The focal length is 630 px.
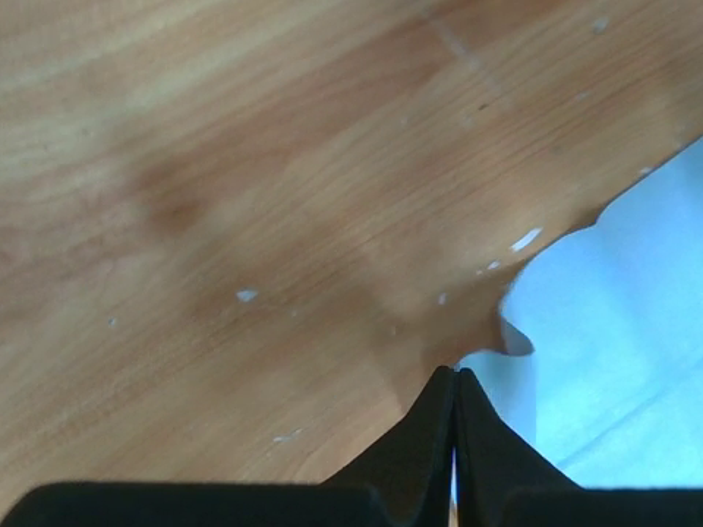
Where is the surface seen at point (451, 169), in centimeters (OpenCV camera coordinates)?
(2.4, -2.2, 15.0)

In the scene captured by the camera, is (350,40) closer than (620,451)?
Yes

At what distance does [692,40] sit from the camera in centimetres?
15.1

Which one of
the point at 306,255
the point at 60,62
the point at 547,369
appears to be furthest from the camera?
the point at 547,369

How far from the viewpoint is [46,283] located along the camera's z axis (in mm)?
141

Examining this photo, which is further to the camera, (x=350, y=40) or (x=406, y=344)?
(x=406, y=344)

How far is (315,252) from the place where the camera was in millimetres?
150

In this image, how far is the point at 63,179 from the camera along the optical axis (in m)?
0.14

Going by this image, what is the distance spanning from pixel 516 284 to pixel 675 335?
60 mm

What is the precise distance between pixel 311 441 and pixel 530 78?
0.11 m

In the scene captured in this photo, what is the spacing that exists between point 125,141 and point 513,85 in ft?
0.28

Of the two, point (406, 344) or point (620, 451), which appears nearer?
point (406, 344)

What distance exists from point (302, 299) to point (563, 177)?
0.235ft

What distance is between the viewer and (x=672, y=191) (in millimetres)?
164

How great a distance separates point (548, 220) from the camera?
0.16 meters

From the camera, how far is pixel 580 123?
152 millimetres

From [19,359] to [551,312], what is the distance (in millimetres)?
126

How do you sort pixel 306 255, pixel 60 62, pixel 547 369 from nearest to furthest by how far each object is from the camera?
pixel 60 62
pixel 306 255
pixel 547 369

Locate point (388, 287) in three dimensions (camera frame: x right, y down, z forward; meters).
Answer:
(0.010, 0.006, 0.156)

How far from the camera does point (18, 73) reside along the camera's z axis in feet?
0.42

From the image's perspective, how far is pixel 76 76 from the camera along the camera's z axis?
0.13 meters

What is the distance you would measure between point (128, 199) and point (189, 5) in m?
0.04

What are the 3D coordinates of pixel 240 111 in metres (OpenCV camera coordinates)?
(-0.022, -0.031, 0.137)
